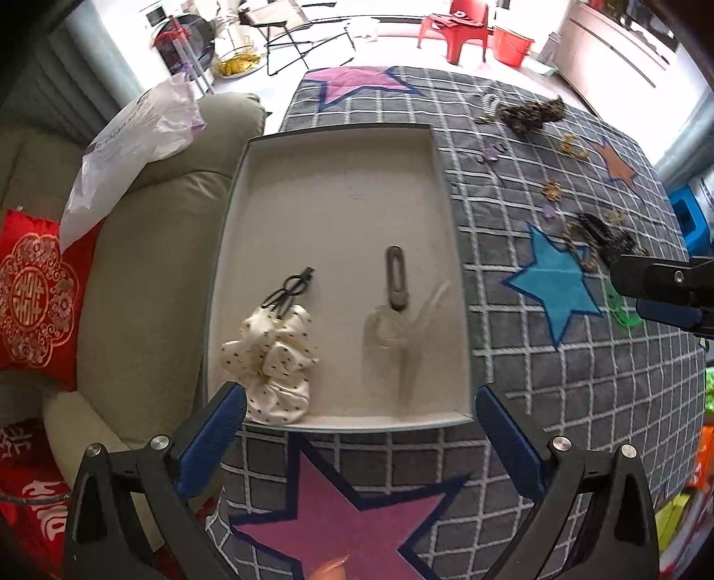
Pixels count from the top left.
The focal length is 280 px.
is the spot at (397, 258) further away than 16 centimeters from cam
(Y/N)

Y

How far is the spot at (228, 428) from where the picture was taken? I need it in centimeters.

Roughly 8.8 centimeters from the viewpoint.

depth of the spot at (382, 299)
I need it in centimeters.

It's roughly 23.3 centimeters from the lens.

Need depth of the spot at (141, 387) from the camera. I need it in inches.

Around 13.0 inches.

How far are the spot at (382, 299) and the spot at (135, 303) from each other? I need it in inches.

I'd say 16.6 inches.

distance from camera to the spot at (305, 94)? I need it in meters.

Around 0.329 meters.

